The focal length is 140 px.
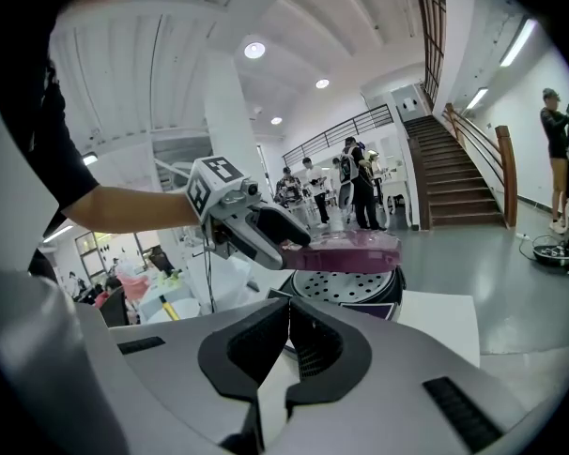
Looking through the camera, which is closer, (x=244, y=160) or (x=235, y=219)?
(x=235, y=219)

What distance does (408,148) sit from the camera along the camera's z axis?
1.36 m

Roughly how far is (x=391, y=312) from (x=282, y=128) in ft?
29.62

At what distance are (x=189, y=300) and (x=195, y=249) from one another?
41.0 centimetres

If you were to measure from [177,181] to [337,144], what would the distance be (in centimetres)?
670.4

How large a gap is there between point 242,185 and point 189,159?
1.53 metres

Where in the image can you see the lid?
[347, 256]

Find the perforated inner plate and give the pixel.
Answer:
[344,282]

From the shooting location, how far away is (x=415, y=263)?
108.9 cm

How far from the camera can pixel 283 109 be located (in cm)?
585.4

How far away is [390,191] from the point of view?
6.255 feet

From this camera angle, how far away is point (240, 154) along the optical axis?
86.4cm

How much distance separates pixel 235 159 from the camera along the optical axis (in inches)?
33.40

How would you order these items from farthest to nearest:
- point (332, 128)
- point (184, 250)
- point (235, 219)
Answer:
point (332, 128), point (184, 250), point (235, 219)

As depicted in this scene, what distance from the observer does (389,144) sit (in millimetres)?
4126

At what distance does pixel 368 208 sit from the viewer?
6.367 ft

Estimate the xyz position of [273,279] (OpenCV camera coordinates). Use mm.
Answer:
(-81, 383, 1012)

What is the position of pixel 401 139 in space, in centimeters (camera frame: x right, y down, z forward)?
(158.9, -122.3, 140.5)

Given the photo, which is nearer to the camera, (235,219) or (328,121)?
(235,219)
